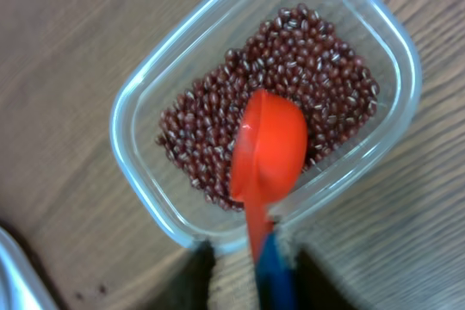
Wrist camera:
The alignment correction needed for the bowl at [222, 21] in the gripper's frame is 2.0 centimetres to the left and 7.3 centimetres up.
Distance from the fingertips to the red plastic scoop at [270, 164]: 4.5 centimetres.
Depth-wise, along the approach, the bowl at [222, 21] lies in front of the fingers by 10.0 centimetres.
